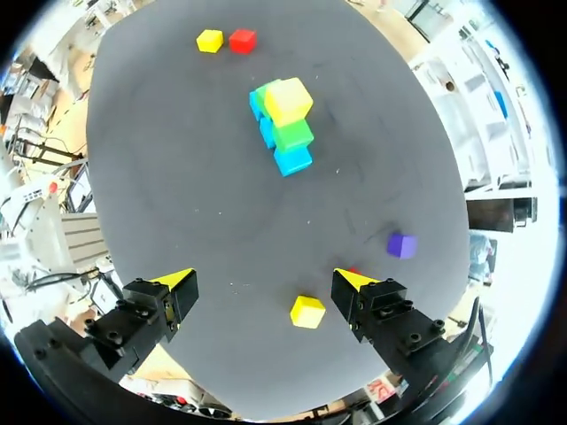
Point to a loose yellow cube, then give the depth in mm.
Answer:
(307,312), 189 mm

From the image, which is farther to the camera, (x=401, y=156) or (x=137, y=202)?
(x=401, y=156)

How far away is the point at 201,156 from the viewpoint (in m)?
0.212

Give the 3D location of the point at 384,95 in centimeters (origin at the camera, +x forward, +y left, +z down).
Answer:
(23.4, -19.3, -18.9)

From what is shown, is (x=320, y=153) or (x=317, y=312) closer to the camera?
(x=317, y=312)

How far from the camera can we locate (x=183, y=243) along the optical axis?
0.209 metres

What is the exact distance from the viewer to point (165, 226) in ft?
0.681

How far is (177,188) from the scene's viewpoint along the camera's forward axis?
0.209m

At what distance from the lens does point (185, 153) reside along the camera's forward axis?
21.0 centimetres

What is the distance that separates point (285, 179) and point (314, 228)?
0.068 m

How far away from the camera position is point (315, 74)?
0.225 metres

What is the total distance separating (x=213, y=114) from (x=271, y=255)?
0.192 metres

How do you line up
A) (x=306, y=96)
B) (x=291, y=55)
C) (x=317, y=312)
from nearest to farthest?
(x=306, y=96), (x=317, y=312), (x=291, y=55)

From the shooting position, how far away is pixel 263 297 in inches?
8.52

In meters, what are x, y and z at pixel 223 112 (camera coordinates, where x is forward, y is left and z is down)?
(0.214, 0.061, -0.122)

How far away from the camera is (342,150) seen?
0.225 m

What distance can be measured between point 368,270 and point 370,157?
15.9cm
